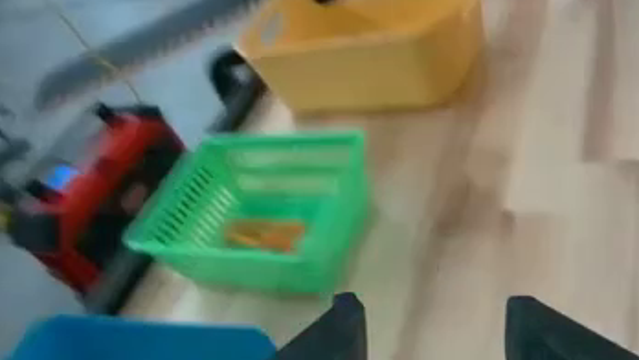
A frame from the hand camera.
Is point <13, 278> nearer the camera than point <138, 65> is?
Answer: Yes
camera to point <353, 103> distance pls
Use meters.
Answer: Approximately 0.52 metres
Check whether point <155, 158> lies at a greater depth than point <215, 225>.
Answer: Yes
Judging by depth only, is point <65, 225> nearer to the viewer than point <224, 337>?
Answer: No
